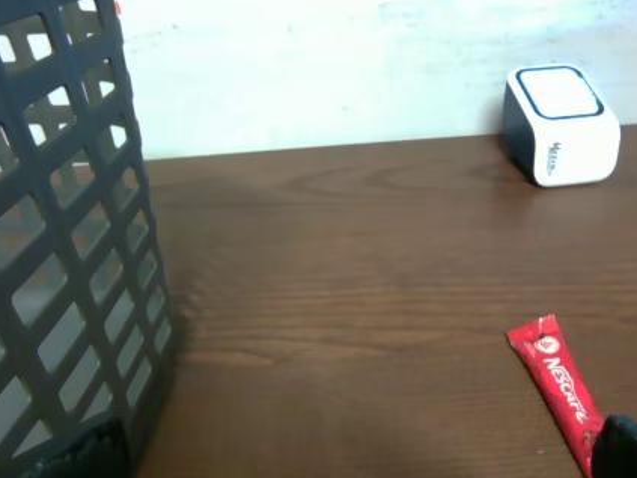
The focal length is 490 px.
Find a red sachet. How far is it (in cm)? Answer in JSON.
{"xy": [536, 340], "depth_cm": 31.3}
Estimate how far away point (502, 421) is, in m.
0.281
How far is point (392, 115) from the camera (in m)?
0.581
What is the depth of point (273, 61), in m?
0.534
